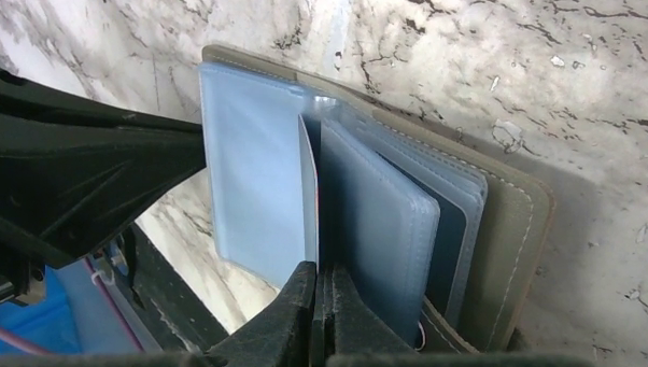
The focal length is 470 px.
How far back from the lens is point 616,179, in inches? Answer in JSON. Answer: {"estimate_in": 4.0}
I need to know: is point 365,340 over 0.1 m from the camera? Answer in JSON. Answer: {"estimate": false}
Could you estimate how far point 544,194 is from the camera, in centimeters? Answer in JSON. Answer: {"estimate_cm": 10.8}
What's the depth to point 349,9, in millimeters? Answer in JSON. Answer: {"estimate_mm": 143}
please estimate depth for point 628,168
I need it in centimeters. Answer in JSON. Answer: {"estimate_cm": 9.9}
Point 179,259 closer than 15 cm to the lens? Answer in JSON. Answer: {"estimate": false}
